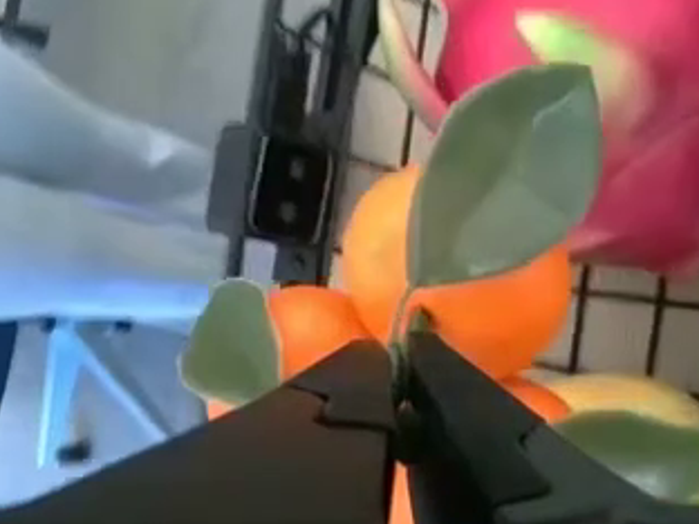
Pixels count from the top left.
(1) Please tell me the depth of pixel (32, 460) as seen from the camera. Report lengths in mm. Digits only.
Solution: 1480
(2) Can you tell me which is farther away, pixel (75, 83) or pixel (550, 457)?
Solution: pixel (75, 83)
(3) Does pixel (19, 272) sit beyond the 1000 millimeters mark from the camera?
Solution: no
(4) Let me know whether pixel (478, 122) is farther from the camera than 170 millimeters.
Solution: no
(5) What's the camera's distance to pixel (368, 451) (mm)? Digits only.
Solution: 69
(6) depth from camera for pixel (294, 428)
Report lengths in mm. Digits only.
Solution: 72
